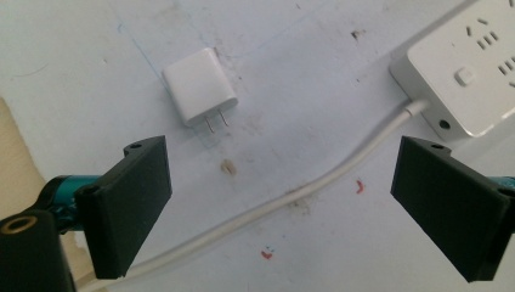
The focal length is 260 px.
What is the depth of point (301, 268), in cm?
21.7
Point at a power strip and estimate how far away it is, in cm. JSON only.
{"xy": [471, 67], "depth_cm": 20.4}
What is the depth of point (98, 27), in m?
0.247
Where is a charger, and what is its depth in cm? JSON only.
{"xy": [199, 86], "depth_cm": 21.0}
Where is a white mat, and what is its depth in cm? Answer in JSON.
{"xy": [292, 49], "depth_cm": 23.9}
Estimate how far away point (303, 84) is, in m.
0.235
